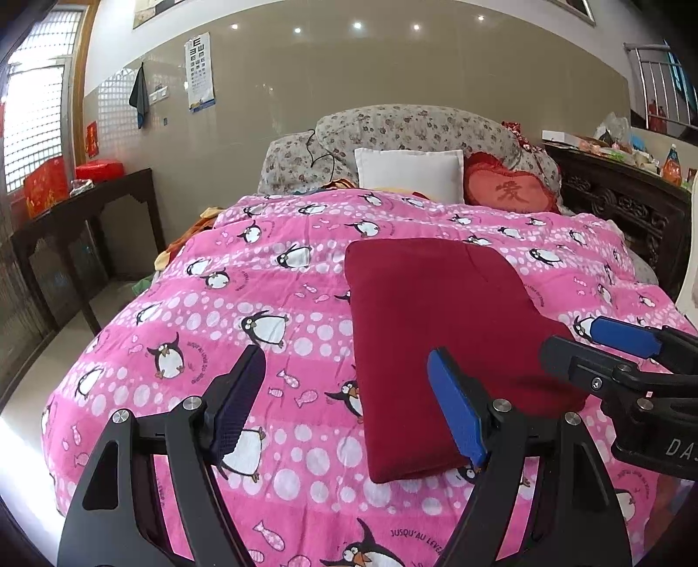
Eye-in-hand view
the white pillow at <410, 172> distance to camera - 860 mm
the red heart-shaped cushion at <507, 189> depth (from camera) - 823 mm
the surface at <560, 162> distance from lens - 986 mm
